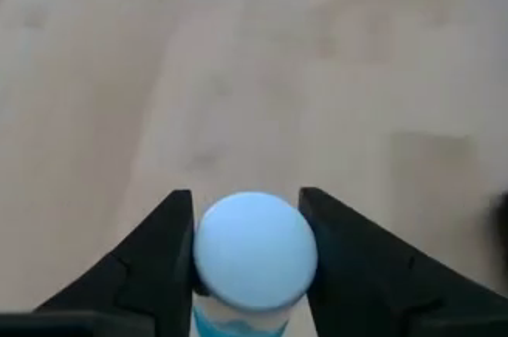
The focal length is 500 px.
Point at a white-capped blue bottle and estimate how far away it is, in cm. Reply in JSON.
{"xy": [256, 243], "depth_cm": 8.6}
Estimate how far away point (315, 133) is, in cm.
28.5
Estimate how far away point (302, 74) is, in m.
0.310
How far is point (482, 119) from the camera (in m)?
0.283
